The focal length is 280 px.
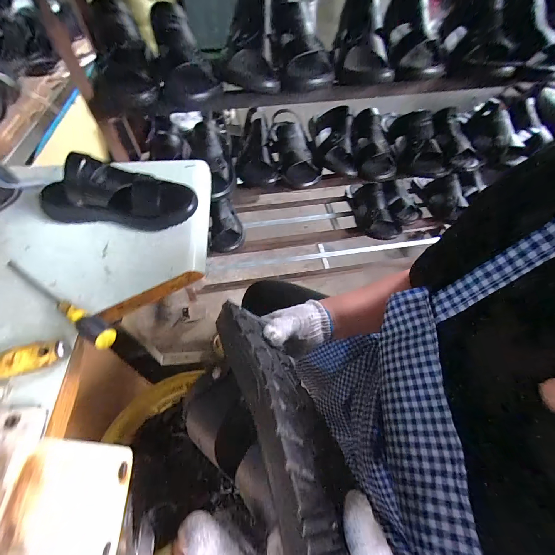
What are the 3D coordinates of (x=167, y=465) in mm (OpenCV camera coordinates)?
(-309, 528, 775)

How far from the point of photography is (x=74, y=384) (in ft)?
1.196

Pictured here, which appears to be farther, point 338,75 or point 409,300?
point 338,75

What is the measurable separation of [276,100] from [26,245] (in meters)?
0.530

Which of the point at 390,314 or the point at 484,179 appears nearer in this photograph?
the point at 390,314

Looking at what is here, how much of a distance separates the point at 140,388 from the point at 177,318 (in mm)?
457

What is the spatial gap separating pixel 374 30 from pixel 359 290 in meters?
0.523

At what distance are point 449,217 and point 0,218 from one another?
4.027 feet

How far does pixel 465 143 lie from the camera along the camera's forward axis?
744mm

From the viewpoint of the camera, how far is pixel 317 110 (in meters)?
0.793

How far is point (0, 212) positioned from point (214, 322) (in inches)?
32.86

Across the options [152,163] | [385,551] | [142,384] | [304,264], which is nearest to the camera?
[385,551]

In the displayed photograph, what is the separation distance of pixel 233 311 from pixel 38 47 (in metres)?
1.403

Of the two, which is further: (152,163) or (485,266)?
(152,163)

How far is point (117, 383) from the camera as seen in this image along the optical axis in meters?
0.820

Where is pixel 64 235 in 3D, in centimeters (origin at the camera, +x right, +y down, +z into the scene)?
(-38.1, -7.5, 49.5)

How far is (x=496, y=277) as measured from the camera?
0.220 metres

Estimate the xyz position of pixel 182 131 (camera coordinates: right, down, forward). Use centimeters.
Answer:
(-24.8, -38.0, 71.9)

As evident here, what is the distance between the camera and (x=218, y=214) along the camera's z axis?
0.910 metres

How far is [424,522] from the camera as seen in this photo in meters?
0.211

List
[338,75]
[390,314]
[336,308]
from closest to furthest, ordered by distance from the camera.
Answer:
[390,314] < [336,308] < [338,75]

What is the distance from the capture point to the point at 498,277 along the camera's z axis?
8.62 inches

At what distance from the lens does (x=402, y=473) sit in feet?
0.787
